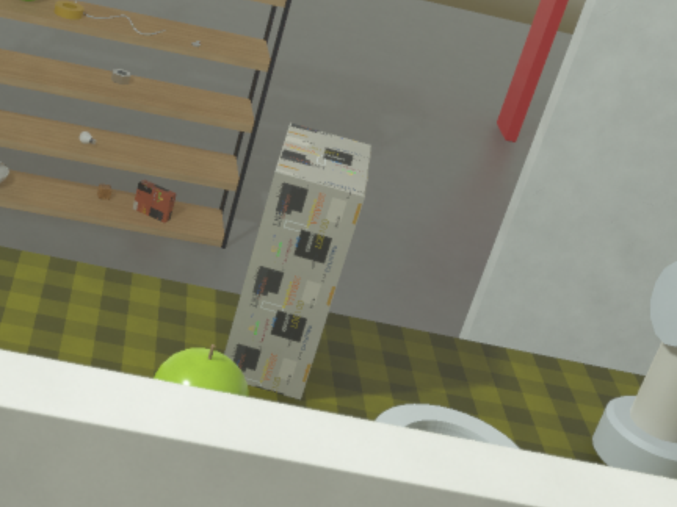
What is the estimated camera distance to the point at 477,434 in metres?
0.89

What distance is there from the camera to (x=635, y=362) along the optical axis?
249.8 cm

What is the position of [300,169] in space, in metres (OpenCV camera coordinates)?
(-0.026, -0.056, 0.846)

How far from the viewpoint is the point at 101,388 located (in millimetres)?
263

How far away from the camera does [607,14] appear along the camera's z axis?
216.7 cm

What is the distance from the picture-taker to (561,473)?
0.933 ft

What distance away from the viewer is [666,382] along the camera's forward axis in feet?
3.01

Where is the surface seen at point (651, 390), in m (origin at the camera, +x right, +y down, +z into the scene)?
(0.220, 0.097, 0.928)

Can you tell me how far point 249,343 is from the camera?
2.924 ft

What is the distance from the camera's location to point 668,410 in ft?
3.02

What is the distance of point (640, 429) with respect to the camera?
36.83 inches
